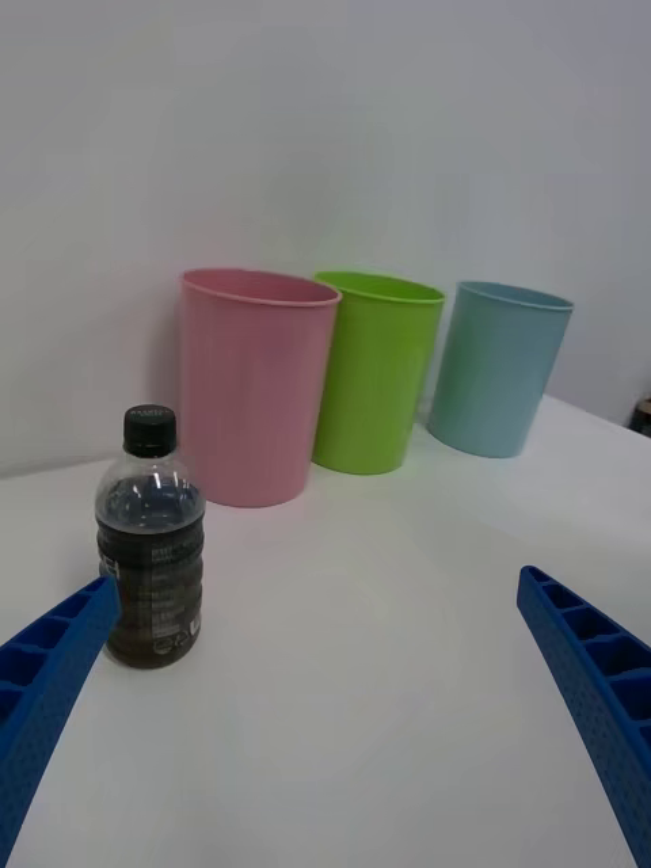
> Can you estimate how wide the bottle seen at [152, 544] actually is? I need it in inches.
2.6
